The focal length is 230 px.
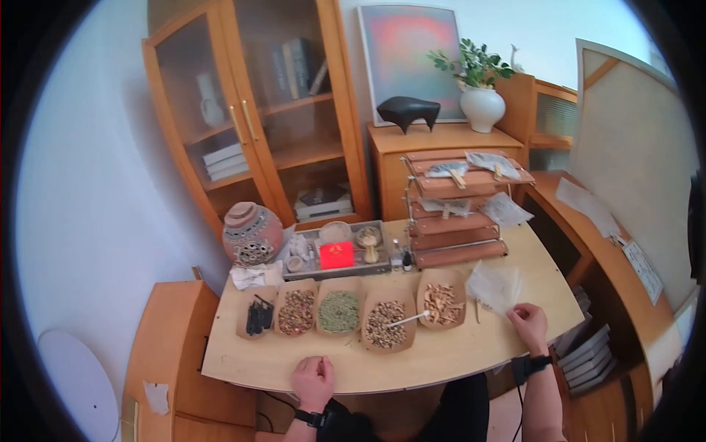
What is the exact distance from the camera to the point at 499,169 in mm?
424

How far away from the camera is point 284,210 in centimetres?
92.4

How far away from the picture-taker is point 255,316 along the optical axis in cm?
54.3

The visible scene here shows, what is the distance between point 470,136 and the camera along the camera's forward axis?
822 millimetres

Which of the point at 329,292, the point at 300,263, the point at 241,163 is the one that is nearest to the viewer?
the point at 329,292

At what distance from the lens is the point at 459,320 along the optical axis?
467 mm

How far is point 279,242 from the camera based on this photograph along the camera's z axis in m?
0.685

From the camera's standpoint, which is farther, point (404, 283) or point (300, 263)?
point (300, 263)

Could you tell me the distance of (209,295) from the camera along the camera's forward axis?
0.785 m

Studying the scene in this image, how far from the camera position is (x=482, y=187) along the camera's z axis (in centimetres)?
59.6

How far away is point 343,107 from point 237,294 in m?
0.686

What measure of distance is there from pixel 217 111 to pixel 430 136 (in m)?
0.892

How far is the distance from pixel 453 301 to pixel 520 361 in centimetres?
23.7

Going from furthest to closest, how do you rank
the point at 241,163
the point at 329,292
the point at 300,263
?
the point at 241,163, the point at 300,263, the point at 329,292

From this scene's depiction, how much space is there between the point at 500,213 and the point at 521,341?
0.322m

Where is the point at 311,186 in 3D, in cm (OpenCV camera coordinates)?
(-24.7, -20.4, 109.8)

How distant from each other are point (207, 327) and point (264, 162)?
69.1 centimetres

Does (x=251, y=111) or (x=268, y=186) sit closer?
(x=251, y=111)

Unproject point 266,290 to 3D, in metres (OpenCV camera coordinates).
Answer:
(-0.271, 0.179, 0.590)

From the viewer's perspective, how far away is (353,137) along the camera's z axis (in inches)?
29.78

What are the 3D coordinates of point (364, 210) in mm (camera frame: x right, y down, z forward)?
(13, -71, 963)

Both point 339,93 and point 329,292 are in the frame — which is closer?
point 329,292

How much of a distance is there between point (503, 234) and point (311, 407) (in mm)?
716
